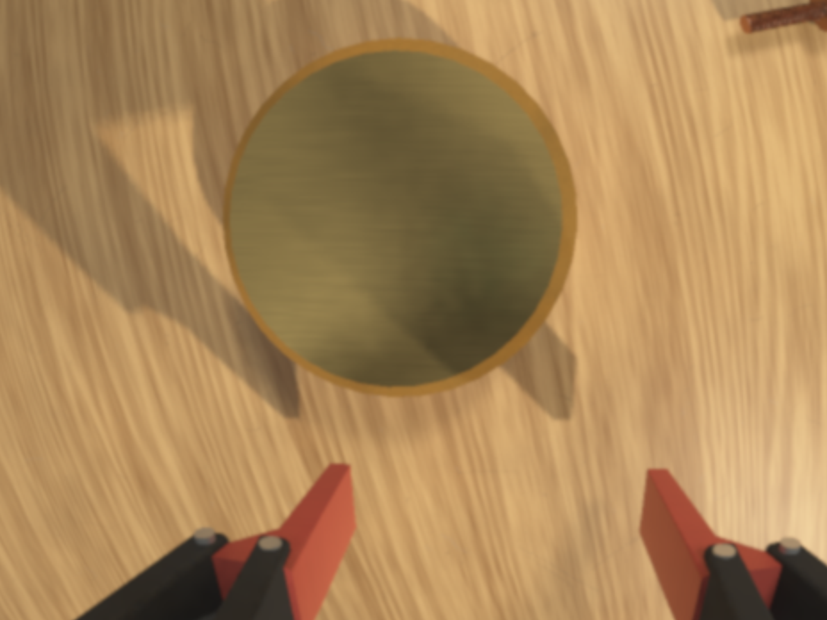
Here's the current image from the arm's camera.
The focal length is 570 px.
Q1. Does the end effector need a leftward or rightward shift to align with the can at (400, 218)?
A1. Left

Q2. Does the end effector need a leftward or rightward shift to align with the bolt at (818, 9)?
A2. Right

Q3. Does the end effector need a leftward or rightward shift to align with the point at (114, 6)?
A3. Left

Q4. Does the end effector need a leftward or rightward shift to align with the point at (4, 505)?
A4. Left

